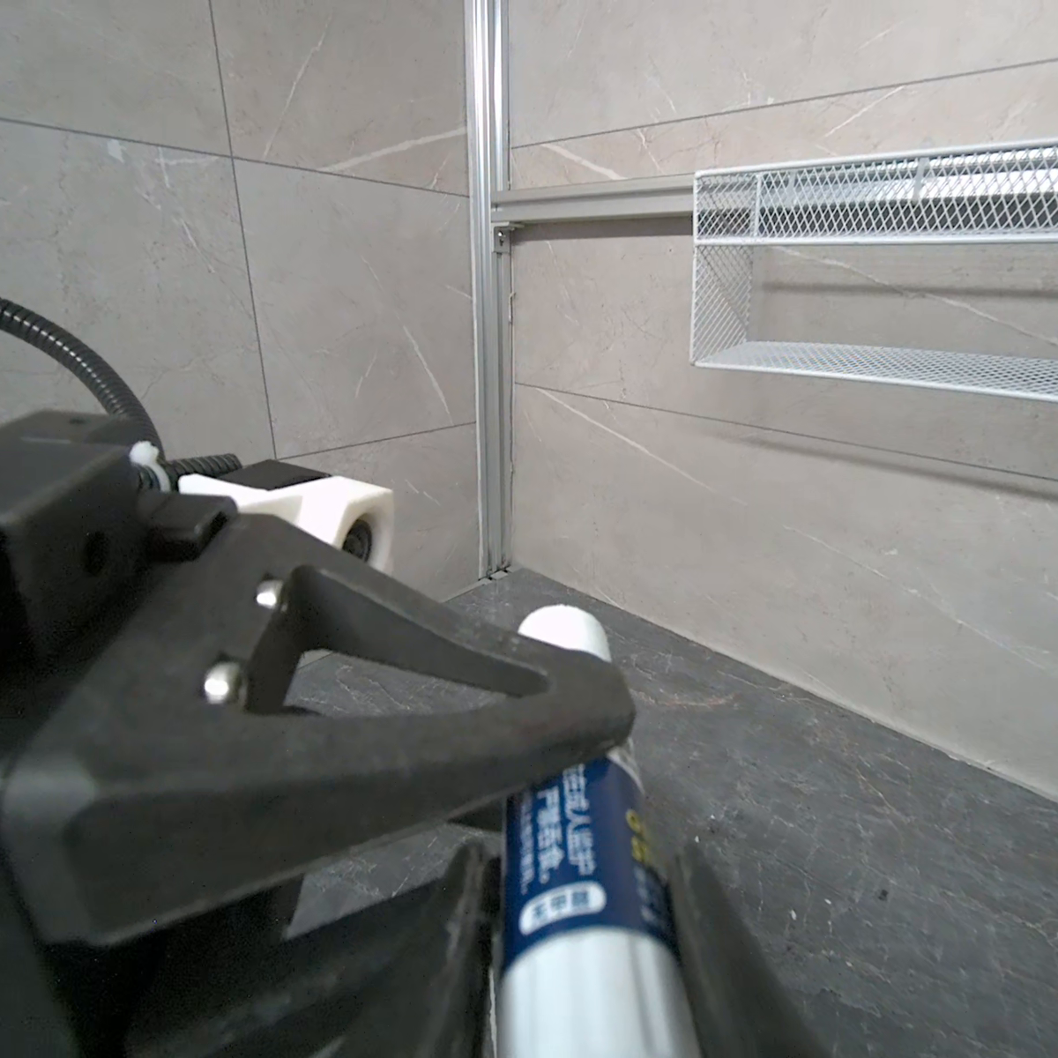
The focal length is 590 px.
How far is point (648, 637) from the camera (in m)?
0.651
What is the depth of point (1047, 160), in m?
0.367
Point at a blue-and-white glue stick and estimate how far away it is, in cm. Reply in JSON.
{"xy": [591, 982], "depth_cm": 7.1}
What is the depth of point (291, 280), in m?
0.582
